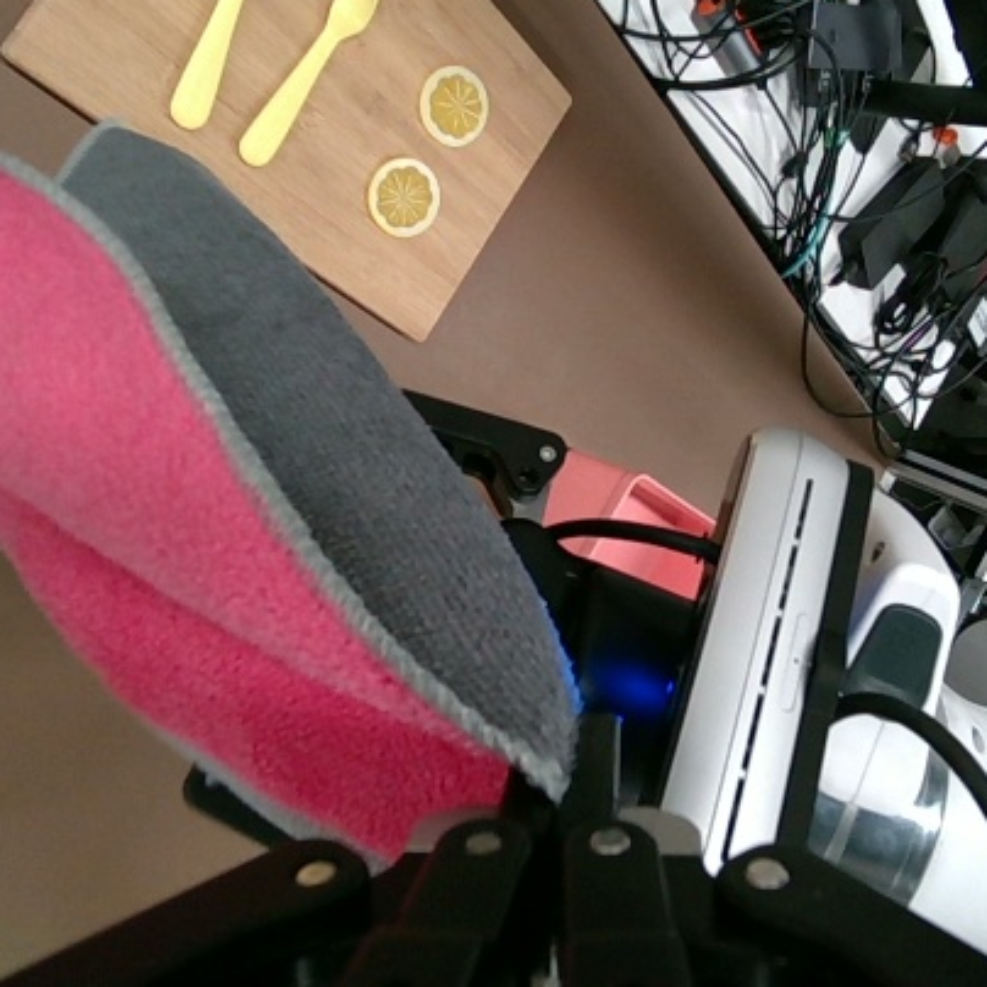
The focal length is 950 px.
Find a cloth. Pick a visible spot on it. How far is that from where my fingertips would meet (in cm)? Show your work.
Where the fingertips would meet: at (568, 769), depth: about 16.4 cm
Cloth: at (211, 484), depth: about 14.8 cm
Forward = object depth - fingertip depth = 14.8 - 16.4 = -1.6 cm
Right of the fingertips: about -5.5 cm
Down from the fingertips: about -5.1 cm
Distance = sqrt(forward^2 + right^2 + down^2) = sqrt((-1.6)^2 + (-5.5)^2 + (-5.1)^2) = 7.7 cm
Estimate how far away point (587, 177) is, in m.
0.840
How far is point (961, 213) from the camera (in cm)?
125.3
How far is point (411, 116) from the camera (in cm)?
69.5
